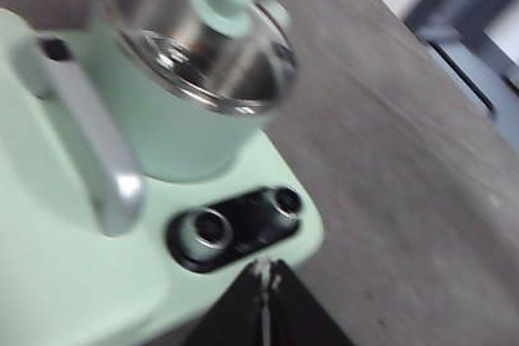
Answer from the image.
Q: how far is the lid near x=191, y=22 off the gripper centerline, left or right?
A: Left 5.5 cm
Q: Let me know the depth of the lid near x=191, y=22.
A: 43.0 cm
